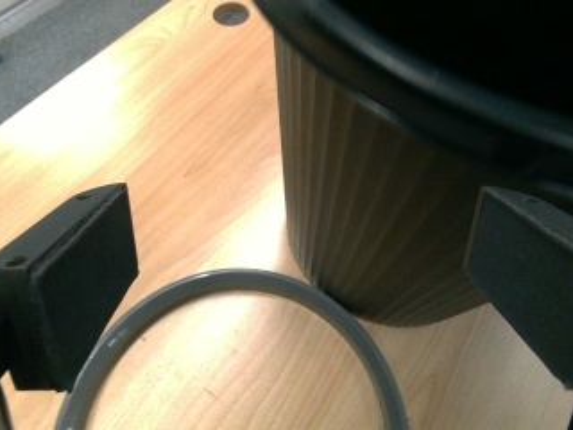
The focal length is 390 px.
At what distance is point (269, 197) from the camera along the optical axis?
38.6 cm

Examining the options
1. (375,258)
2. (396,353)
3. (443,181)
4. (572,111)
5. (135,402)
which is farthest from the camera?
(396,353)

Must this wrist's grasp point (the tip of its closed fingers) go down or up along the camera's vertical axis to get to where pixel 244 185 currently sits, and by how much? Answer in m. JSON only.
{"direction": "up", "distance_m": 0.025}

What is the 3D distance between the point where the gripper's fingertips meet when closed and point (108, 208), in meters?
0.05

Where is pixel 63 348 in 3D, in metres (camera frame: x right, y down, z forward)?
(-0.041, 0.024, 0.070)

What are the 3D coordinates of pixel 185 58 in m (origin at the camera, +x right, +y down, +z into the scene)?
(-0.125, -0.193, 0.475)

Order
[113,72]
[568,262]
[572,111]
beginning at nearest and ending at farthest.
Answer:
[568,262] < [572,111] < [113,72]

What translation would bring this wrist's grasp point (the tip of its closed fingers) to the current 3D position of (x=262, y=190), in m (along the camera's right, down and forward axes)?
(-0.027, -0.020, 0.282)

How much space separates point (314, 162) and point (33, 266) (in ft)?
0.44

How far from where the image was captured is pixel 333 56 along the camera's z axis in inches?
4.12

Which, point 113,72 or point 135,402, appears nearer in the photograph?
point 135,402

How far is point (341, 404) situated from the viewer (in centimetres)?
30.3

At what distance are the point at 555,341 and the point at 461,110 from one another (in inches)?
2.18

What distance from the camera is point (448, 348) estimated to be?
1.068ft

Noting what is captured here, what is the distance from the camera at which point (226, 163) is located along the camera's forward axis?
404 mm

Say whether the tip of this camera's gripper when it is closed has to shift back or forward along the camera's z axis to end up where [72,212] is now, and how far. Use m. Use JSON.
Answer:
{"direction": "back", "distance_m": 0.025}

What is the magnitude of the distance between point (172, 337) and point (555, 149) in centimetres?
30.3

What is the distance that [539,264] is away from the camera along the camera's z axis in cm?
7.7

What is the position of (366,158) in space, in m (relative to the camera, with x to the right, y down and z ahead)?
(0.029, -0.021, 0.143)

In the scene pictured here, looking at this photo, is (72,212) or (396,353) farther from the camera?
(396,353)

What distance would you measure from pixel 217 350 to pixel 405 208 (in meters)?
0.23

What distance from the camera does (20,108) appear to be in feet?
4.07

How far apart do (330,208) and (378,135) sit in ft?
0.25

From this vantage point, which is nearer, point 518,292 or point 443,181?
point 518,292

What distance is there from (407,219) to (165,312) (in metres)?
0.24

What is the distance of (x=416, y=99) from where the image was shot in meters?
0.10

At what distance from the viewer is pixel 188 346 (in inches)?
12.59
